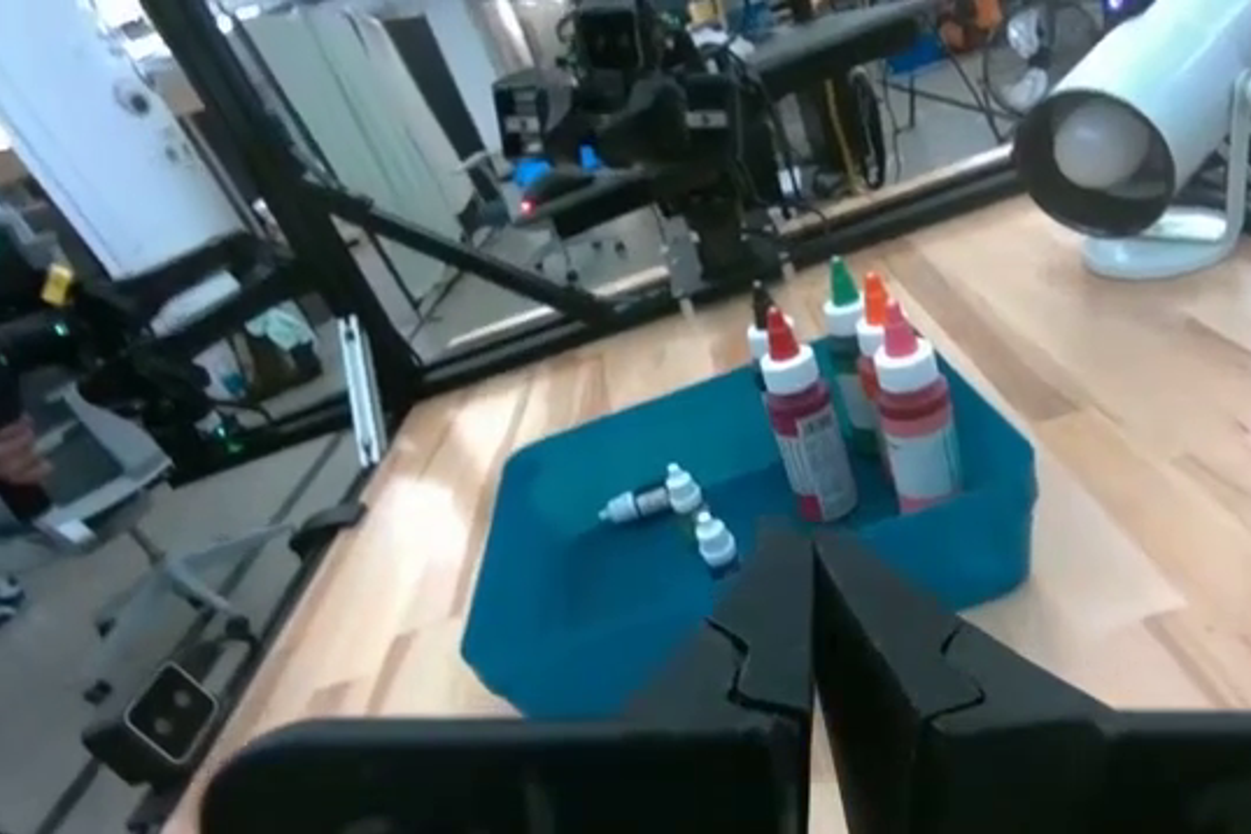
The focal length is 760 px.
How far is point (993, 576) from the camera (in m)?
0.327
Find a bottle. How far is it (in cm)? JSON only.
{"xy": [802, 408], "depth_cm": 37.7}
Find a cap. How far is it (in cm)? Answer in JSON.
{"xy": [714, 536], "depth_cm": 37.5}
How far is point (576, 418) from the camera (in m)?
0.639
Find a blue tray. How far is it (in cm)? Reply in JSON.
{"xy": [595, 595], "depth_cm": 43.0}
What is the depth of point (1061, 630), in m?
0.313
